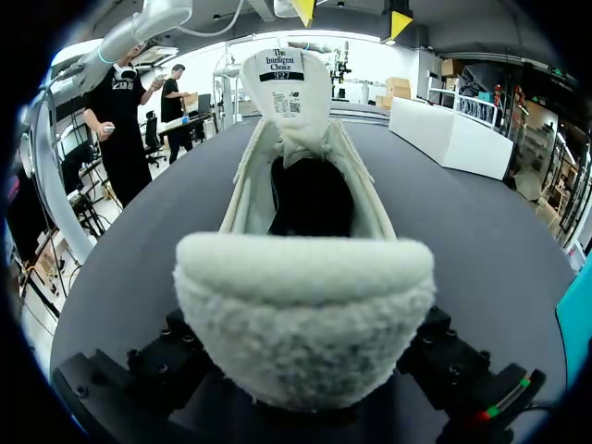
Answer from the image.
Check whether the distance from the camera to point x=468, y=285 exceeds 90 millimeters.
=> Yes.
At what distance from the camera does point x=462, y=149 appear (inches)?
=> 13.3 inches.
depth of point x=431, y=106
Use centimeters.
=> 36.0 centimeters.
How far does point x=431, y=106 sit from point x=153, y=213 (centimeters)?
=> 64.5 centimeters.
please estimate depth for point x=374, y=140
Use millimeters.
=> 505 millimeters.
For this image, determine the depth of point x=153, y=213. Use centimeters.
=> 22.8 centimeters.
